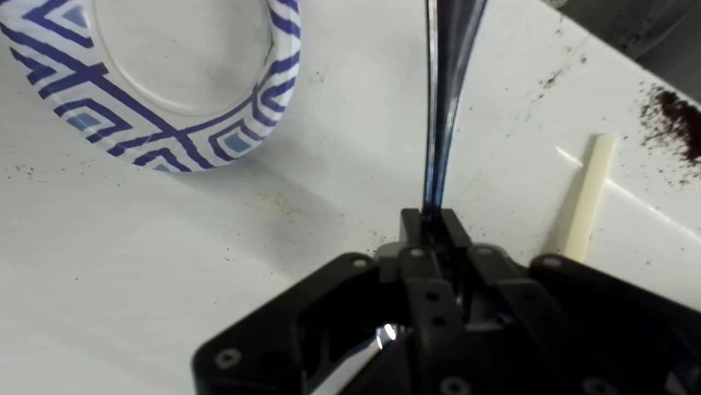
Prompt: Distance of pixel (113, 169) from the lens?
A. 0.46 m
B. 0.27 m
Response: B

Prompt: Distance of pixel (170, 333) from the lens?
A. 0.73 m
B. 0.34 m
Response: B

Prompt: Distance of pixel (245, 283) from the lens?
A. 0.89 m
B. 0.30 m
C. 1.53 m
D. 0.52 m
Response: B

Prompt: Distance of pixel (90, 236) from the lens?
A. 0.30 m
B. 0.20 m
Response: A

